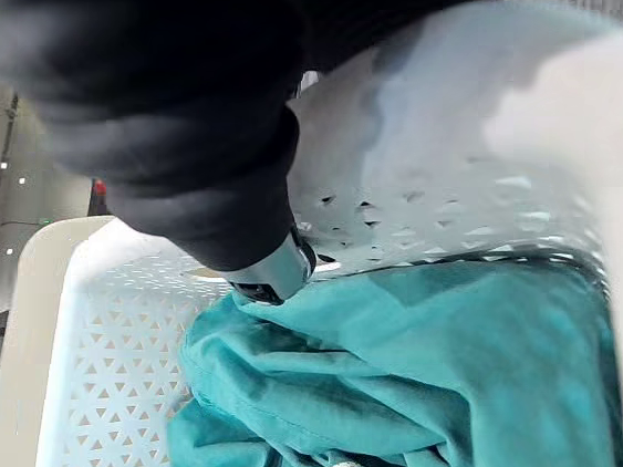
please estimate depth for point [417, 208]
[a] 0.049 metres
[b] 0.086 metres
[c] 0.027 metres
[b] 0.086 metres
Can you tell if point [501, 380] is more than 0.07 metres away from the camera?
[a] Yes
[b] No
[a] Yes
What distance separates point [328, 228] from the camera?
[a] 0.049 metres
[b] 0.095 metres
[b] 0.095 metres
Depth to point [293, 222], please.
[a] 0.835 metres
[b] 0.387 metres
[c] 0.179 metres
[d] 0.083 metres
[d] 0.083 metres
In this picture, how far from the camera is point [367, 190]?
[a] 0.038 metres
[b] 0.077 metres
[b] 0.077 metres
Looking at this photo, what's the depth of point [421, 179]?
[a] 0.113 metres
[b] 0.172 metres
[c] 0.074 metres
[c] 0.074 metres
